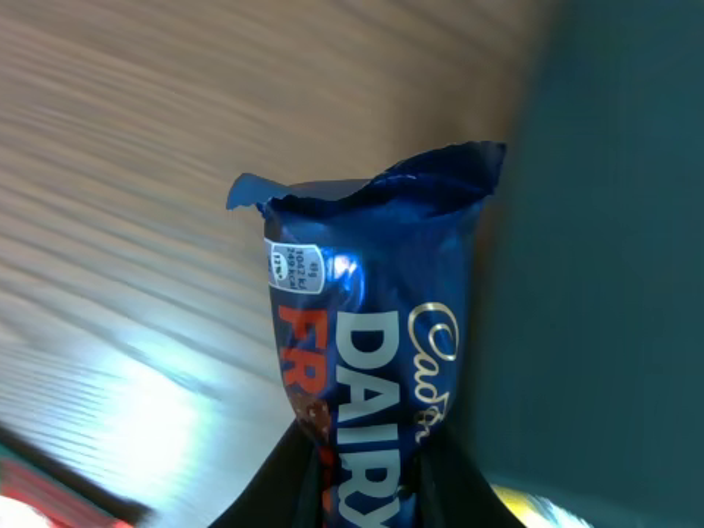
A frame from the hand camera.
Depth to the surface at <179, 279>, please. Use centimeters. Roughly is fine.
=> ~23 centimeters
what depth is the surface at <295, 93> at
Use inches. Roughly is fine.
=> ~9 inches
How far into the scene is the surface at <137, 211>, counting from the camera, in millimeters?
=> ~224 millimeters
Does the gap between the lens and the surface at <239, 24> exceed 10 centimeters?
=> yes
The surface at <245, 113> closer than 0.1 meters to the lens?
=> no
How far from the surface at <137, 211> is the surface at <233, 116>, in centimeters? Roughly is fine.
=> ~6 centimeters
